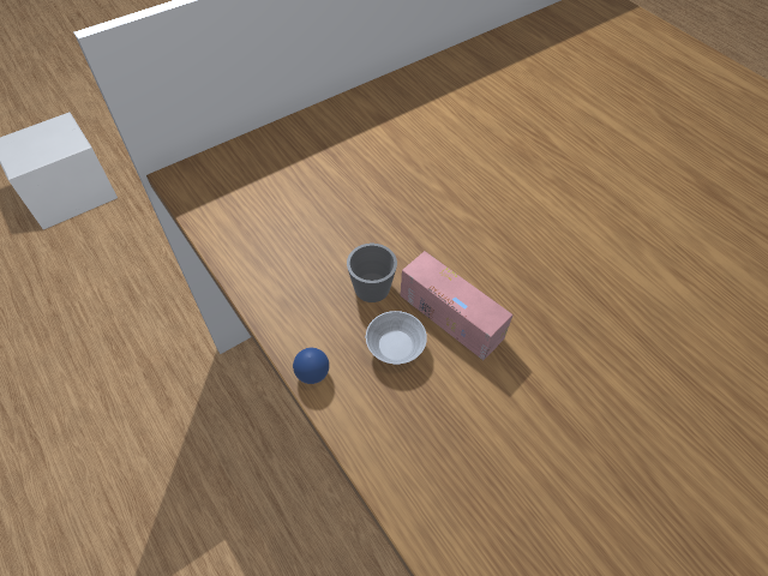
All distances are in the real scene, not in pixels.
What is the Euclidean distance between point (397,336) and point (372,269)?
12.4 centimeters
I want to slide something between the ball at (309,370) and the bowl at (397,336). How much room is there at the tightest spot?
5.7 centimeters
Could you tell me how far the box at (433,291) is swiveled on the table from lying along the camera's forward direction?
48 deg
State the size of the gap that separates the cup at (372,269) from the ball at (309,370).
11.3 centimeters
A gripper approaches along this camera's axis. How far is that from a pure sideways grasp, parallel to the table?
55 deg
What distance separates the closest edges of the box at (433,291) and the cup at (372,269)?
0.9 centimeters
